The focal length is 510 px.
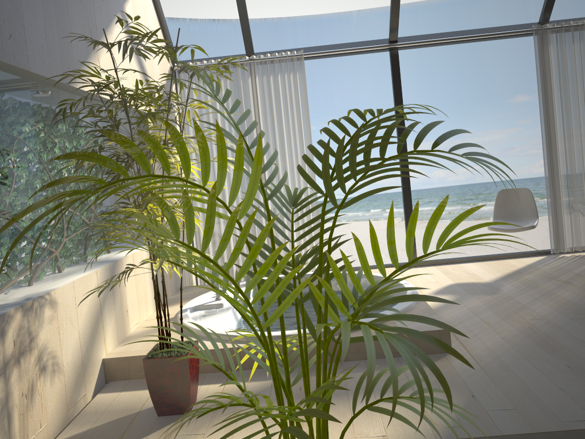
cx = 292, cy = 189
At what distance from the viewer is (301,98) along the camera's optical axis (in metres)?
4.68

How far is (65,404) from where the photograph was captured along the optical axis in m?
2.25

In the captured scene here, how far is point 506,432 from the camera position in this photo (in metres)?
1.81

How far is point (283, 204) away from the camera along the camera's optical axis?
1384 millimetres

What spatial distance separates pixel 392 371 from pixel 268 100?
161 inches

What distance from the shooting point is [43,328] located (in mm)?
2135

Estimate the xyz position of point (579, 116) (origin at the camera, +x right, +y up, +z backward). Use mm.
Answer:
(2576, 653, -4537)

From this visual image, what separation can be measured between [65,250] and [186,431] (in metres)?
1.05

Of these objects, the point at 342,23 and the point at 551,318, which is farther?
the point at 342,23

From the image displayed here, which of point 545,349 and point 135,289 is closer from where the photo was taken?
point 545,349

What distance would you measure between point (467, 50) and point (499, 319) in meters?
12.8

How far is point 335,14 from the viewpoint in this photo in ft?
48.7

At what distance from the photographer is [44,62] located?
7.73 feet

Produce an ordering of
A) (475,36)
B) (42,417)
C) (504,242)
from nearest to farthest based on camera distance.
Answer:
(42,417), (475,36), (504,242)

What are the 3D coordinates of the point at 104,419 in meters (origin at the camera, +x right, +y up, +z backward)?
(-0.83, -1.02, -2.23)

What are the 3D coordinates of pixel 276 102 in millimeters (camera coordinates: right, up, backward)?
(-151, 805, -4679)

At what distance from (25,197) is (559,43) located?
4.51 meters

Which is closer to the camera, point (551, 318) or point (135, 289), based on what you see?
point (551, 318)

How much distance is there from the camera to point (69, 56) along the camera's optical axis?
2.63 metres

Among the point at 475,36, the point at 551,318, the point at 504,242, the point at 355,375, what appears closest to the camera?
the point at 355,375

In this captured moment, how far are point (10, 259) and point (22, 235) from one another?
1480 millimetres

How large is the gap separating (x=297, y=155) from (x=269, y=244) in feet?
2.87

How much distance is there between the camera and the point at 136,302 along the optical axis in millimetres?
3235
